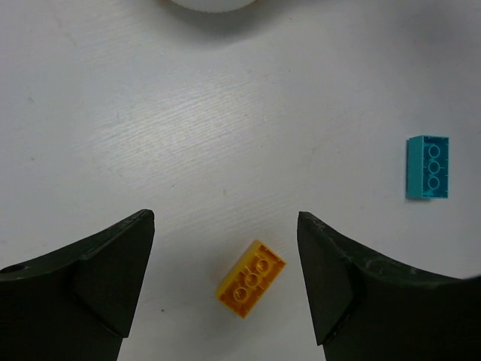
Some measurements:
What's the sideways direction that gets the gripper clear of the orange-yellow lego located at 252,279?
left
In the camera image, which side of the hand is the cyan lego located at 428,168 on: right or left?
right
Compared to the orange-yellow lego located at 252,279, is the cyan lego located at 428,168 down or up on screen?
up
